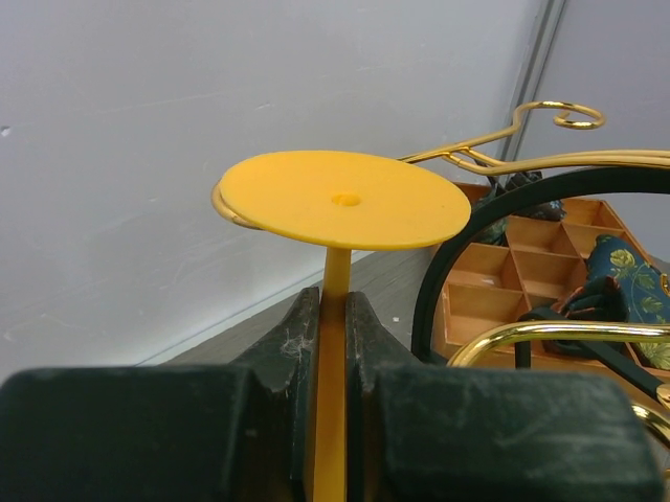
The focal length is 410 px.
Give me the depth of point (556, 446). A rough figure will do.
30 millimetres
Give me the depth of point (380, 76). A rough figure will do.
461 millimetres
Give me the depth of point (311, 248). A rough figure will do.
518 millimetres
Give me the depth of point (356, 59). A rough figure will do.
426 millimetres
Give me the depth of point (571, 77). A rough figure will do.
638 millimetres
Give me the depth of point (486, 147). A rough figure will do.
723 millimetres
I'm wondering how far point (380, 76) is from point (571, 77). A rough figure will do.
374 millimetres
